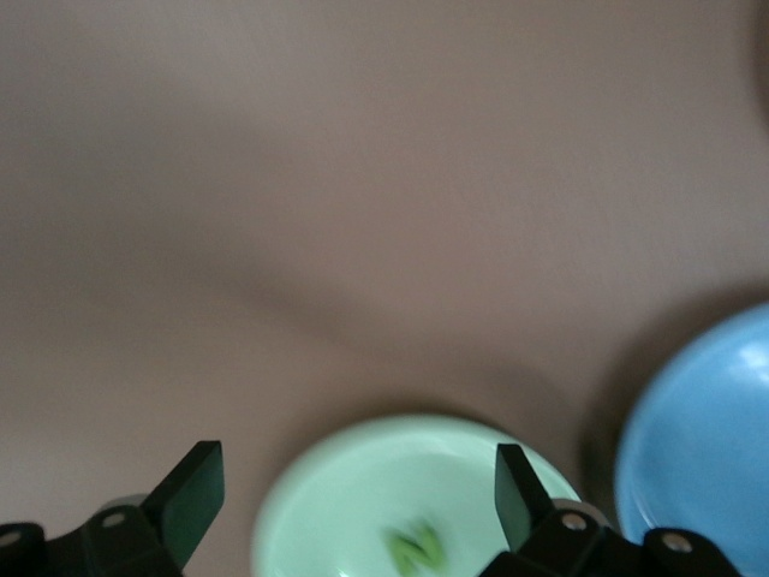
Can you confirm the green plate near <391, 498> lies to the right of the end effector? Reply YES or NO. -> YES
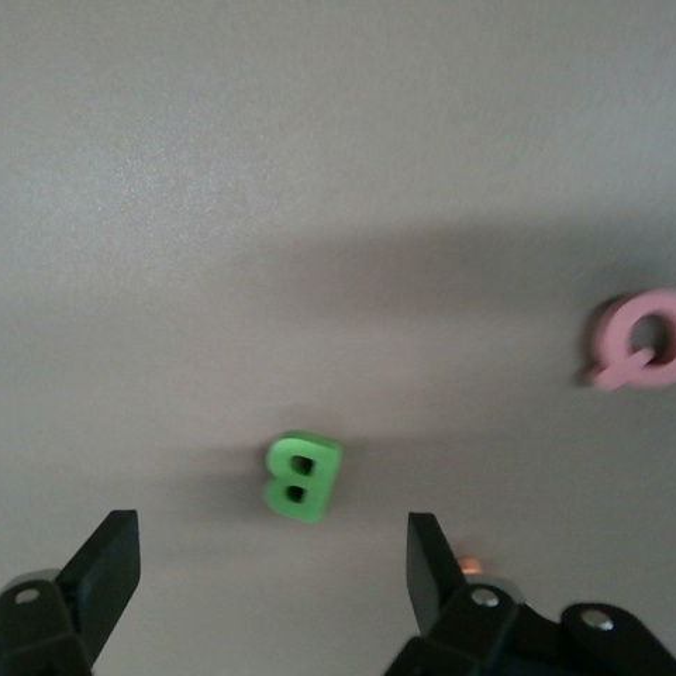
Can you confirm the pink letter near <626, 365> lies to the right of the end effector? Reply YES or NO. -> YES
